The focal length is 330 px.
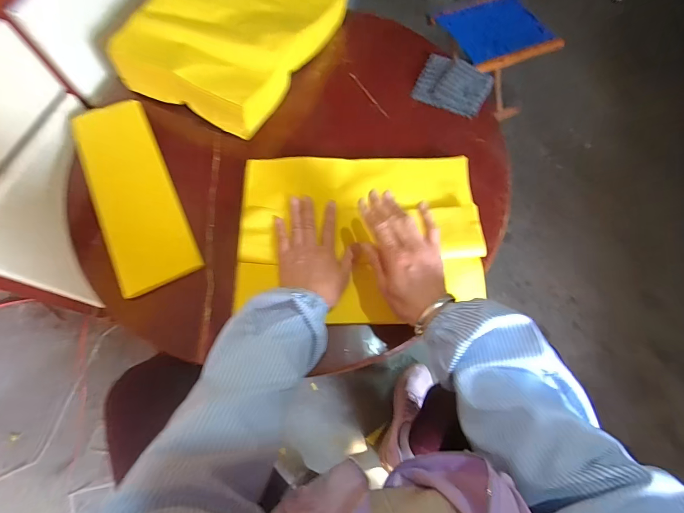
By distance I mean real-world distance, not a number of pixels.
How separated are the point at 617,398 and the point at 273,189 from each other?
1079 mm

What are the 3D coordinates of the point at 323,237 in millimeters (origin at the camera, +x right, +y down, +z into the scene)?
(-28, -28, 493)

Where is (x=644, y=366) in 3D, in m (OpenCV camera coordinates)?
(0.968, 0.352, 1.068)

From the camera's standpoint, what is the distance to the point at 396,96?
627 mm

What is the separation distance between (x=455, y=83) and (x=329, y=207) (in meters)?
0.363

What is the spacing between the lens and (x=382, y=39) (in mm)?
673

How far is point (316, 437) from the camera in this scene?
0.860m

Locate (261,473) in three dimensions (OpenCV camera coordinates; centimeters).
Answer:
(-7.3, 19.6, 30.1)

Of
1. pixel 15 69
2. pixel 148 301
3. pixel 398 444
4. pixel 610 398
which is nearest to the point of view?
pixel 148 301

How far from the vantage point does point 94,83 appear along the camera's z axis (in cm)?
64.8

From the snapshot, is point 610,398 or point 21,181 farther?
point 610,398

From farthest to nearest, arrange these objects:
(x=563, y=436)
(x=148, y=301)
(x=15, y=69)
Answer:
(x=15, y=69) → (x=148, y=301) → (x=563, y=436)

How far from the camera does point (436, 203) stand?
53.8 centimetres

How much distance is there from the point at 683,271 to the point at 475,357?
4.777ft

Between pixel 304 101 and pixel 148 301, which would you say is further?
pixel 304 101

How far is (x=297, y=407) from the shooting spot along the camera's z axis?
883 millimetres

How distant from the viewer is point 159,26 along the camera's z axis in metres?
0.550

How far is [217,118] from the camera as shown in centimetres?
56.0

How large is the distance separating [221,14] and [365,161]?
0.364 m

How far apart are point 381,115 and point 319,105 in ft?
0.385

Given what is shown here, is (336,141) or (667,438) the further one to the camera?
(667,438)

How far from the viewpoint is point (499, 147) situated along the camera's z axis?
0.566 metres

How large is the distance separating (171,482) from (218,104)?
1.683 ft
